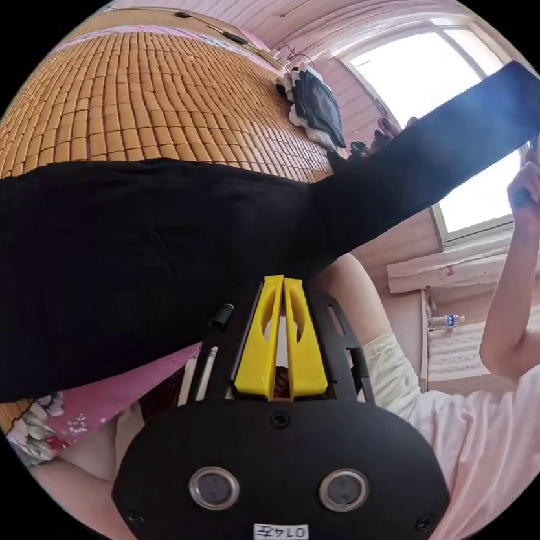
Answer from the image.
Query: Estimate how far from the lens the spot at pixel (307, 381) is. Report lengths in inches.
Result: 2.4
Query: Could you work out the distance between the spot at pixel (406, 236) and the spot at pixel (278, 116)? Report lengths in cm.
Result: 148.3
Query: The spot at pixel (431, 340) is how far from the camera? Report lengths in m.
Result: 0.779
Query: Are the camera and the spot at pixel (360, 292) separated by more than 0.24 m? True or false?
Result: True.
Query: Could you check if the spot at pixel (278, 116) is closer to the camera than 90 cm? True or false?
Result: True.
